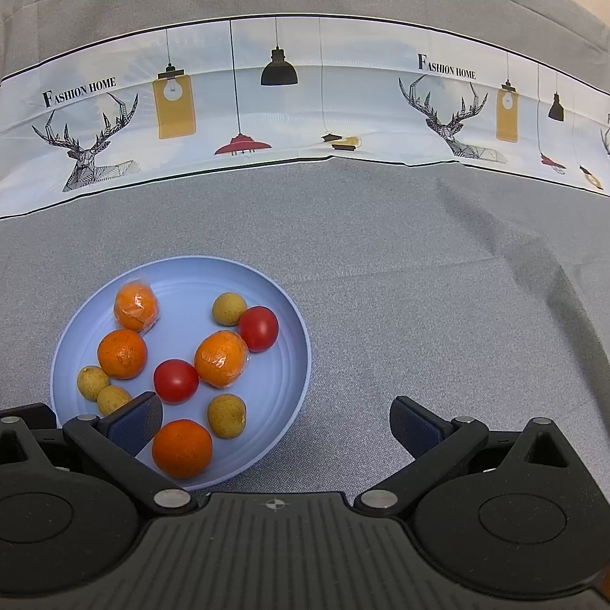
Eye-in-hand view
1. Which side edge of the image is the orange at (x=121, y=350) close to, right or left? Return JSON.
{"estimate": "left"}
2. After the wrist spins the camera half a turn around its viewing axis, where would the orange at (x=121, y=350) be relative to the small round yellow speckled fruit at (x=226, y=411): right or left? Return JSON.
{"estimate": "right"}
